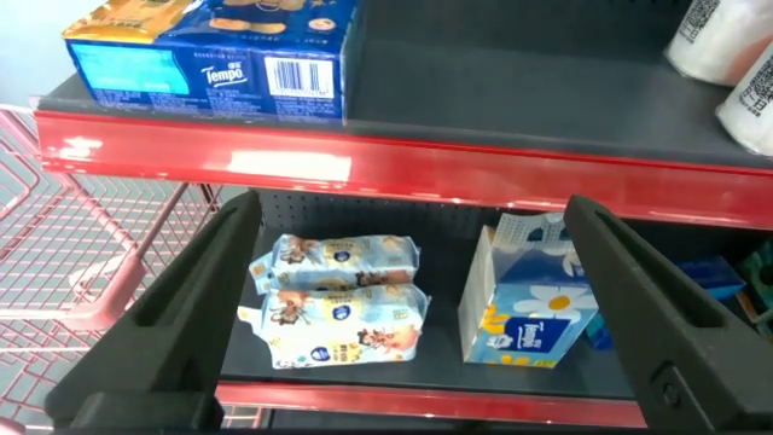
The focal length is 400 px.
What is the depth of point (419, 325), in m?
0.528
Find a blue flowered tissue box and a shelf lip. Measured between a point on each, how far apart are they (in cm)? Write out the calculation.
Blue flowered tissue box: pixel (527, 307), depth ~ 47.5 cm
Shelf lip: pixel (428, 170), depth ~ 26.0 cm
Offset across the image ~ 19.8 cm
Depth offset = 47.5 - 26.0 = 21.5 cm
Straight-line distance = sqrt(offset across the image**2 + depth offset**2) = sqrt(19.8**2 + 21.5**2) = 29.2 cm
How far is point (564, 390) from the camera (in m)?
0.568
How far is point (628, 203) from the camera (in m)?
0.263
